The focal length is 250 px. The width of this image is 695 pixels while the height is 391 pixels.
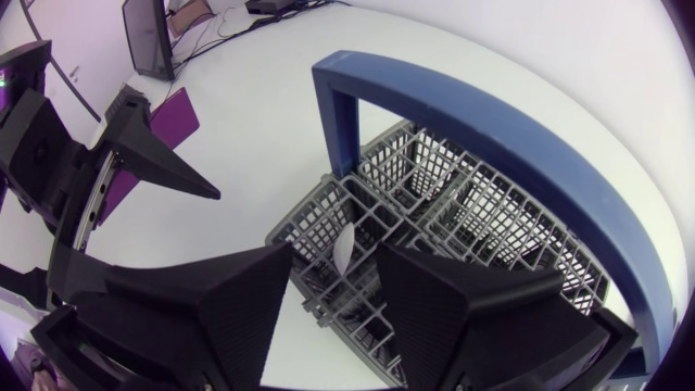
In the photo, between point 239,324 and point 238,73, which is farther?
point 238,73

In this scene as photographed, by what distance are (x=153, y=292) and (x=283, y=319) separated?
0.225 meters

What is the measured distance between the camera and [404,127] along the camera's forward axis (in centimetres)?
17.7

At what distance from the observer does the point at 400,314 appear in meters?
0.090

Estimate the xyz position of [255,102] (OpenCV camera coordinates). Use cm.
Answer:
(-15.1, -14.8, 42.2)

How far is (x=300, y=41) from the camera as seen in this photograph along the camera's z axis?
0.525 metres

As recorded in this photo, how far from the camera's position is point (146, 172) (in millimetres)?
128

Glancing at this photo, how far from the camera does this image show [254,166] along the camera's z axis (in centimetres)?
34.2

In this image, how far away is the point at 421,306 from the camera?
7.0 cm

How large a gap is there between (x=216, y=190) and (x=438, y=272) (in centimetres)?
12.6

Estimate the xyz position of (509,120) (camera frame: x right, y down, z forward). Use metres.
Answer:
(0.041, -0.015, 0.047)

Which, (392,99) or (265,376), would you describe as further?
(265,376)

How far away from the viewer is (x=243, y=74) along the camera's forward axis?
0.493m

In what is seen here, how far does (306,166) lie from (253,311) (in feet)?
0.857

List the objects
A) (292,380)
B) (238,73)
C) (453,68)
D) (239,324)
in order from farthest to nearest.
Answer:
(238,73) → (453,68) → (292,380) → (239,324)

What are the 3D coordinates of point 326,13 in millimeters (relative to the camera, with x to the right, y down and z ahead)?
(-33, -500, 605)

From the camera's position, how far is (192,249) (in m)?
0.290

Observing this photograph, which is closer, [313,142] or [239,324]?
[239,324]

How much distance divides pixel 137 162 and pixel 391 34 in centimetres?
54.4

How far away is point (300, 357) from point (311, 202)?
0.173 meters

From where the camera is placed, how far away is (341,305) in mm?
122

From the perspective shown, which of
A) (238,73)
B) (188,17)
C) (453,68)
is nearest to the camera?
(453,68)

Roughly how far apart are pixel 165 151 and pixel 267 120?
0.919ft
